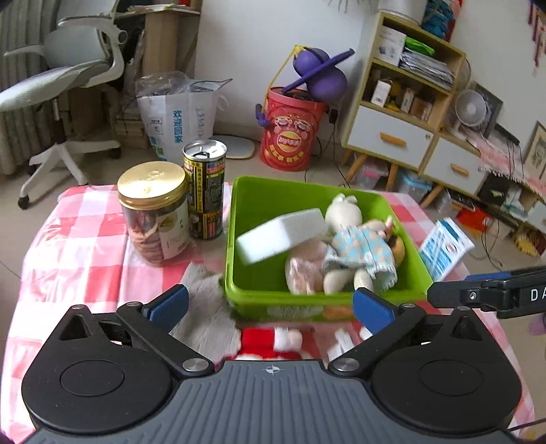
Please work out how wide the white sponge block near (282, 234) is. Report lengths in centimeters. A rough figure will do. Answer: ~3 centimeters
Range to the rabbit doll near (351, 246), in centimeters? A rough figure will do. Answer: ~27 centimeters
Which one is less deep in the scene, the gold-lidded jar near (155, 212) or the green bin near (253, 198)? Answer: The gold-lidded jar
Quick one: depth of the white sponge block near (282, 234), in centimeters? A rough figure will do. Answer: ~24 centimeters
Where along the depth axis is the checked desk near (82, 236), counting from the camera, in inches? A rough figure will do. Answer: ~12 inches
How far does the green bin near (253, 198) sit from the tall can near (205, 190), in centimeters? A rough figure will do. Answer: ~10 centimeters
